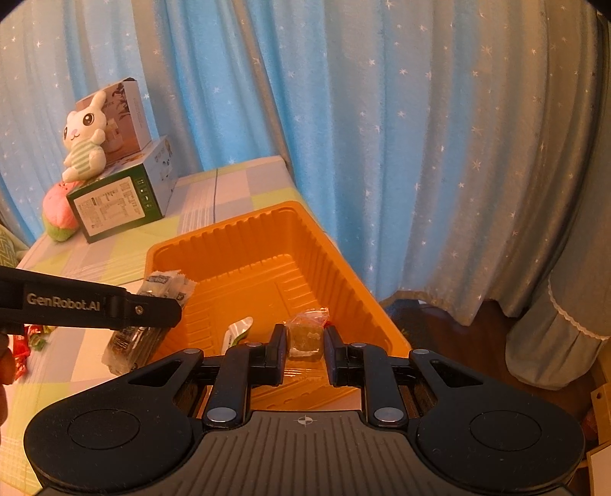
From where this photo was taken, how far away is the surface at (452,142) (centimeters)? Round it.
71 centimeters
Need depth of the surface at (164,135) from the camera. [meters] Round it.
0.66 meters
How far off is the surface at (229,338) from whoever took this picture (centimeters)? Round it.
27 centimeters
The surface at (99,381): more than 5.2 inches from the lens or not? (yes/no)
yes
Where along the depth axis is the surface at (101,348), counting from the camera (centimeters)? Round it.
30 centimeters
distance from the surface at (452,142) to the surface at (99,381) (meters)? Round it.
0.97 meters
